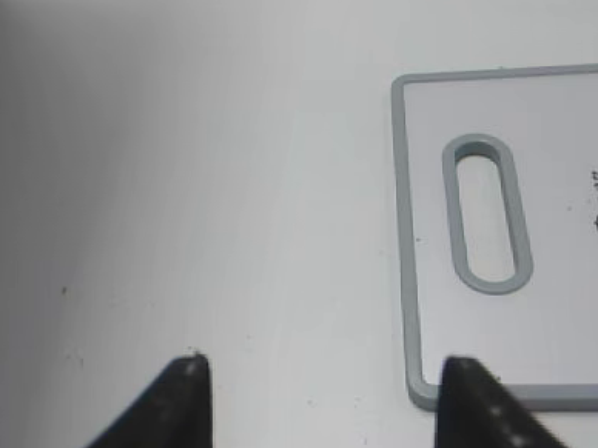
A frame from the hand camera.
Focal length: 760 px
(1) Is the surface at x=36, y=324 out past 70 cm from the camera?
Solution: No
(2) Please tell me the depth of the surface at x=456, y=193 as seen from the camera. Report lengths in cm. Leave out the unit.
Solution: 42.0
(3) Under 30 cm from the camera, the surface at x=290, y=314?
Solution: No
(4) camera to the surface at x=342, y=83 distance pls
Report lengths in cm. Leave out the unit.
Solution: 49.3
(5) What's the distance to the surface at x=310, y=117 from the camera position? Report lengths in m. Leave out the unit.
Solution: 0.477
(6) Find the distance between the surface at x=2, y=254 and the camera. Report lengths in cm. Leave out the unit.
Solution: 42.9
